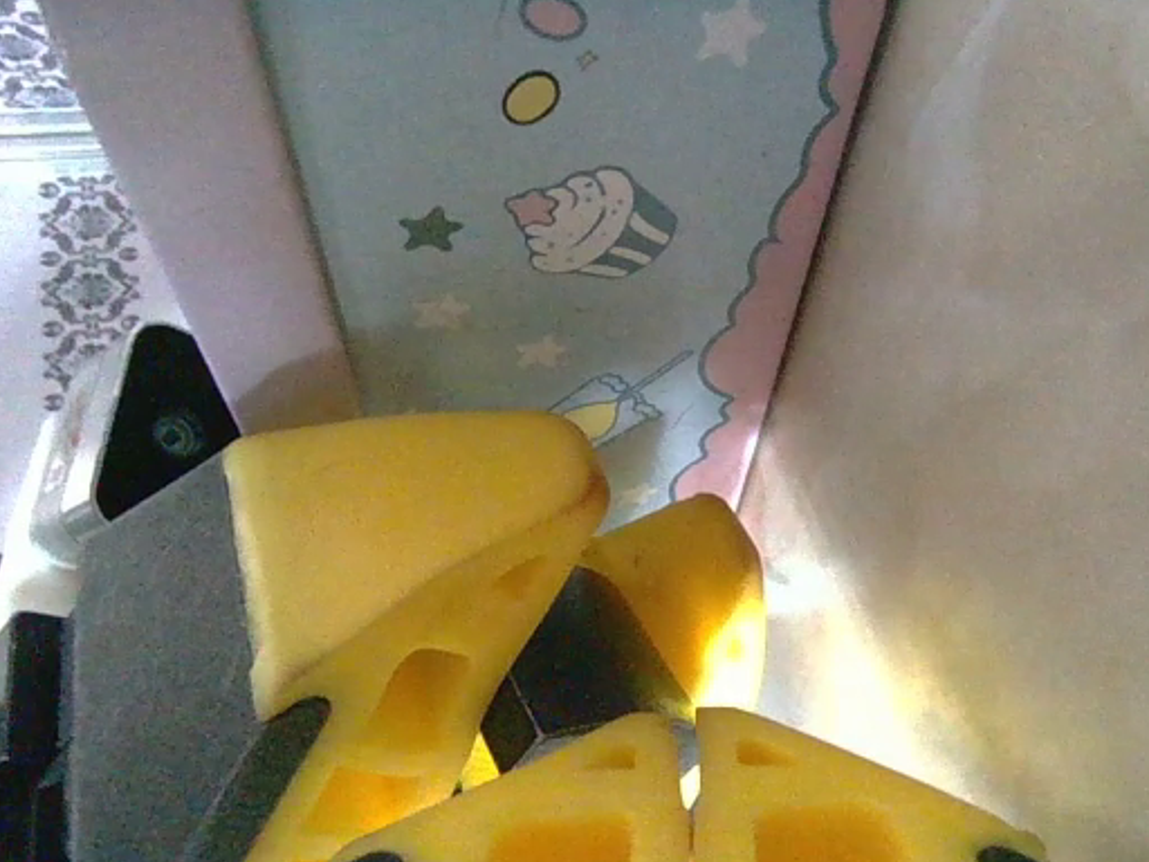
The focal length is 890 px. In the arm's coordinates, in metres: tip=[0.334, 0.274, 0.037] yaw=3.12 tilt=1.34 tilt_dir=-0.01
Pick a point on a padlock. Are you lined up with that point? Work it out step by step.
Padlock: at (562, 663)
Going straight down, the gripper lands at: (684, 753)
Gap right in the picture ≈ -0.014 m
Gap up in the picture ≈ 0.003 m
Picture right, in the arm's axes = (cos(yaw), sin(yaw)) = (cos(3.12), sin(3.12)) = (-1.000, 0.022)
Picture up, in the arm's axes = (-sin(yaw), cos(yaw)) = (-0.022, -1.000)
Move = gap right · picture right + gap up · picture up = -0.014 · (-1.000, 0.022) + 0.003 · (-0.022, -1.000) = (0.014, -0.003) m
Target = tip + move = (0.334, 0.274) + (0.014, -0.003) = (0.348, 0.271) m
Distance to move = √(0.014² + (-0.003)²) = 0.014 m
Lined up (within 0.02 m)? 0.014 < 0.02, so yes
